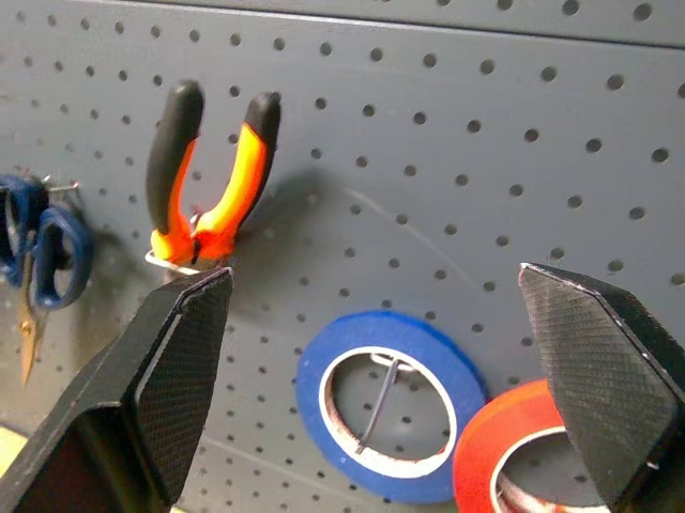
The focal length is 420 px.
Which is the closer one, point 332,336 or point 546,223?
point 546,223

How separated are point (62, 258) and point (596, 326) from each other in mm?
299

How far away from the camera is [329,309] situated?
0.244 m

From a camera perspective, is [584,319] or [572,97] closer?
[584,319]

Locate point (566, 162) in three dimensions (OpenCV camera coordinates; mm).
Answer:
(98, -38, 178)

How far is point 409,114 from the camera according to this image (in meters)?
0.192

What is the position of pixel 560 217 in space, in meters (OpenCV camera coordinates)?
(0.100, -0.016, 0.186)

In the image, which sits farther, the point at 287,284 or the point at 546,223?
the point at 287,284

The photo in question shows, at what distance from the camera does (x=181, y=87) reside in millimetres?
162

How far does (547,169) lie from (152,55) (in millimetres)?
209

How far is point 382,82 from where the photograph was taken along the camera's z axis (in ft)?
0.629

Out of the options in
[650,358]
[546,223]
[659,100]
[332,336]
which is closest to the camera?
[650,358]

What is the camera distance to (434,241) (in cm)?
20.9

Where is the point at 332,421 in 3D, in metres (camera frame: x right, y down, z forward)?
(-0.002, 0.104, 0.258)

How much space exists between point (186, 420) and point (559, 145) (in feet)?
0.575

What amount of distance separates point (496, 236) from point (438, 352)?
0.064 meters

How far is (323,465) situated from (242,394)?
0.247ft

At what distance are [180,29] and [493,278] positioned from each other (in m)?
0.204

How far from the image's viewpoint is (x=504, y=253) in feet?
0.655

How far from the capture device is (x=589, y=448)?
77mm

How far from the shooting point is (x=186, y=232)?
209 mm

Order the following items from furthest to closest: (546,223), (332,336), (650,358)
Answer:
(332,336)
(546,223)
(650,358)

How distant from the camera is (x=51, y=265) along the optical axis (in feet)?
0.877
